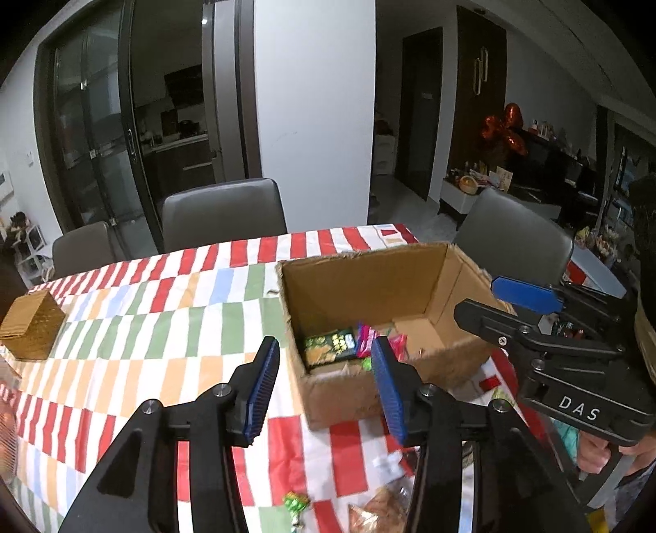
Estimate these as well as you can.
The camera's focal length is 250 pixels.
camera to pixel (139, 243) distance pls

1.43 m

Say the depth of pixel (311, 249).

0.57 m

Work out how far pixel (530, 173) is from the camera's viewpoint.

1.99 m

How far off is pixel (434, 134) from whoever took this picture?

2.21 m

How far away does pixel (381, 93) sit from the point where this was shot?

2.85 m

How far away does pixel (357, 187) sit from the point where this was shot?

1.36 m

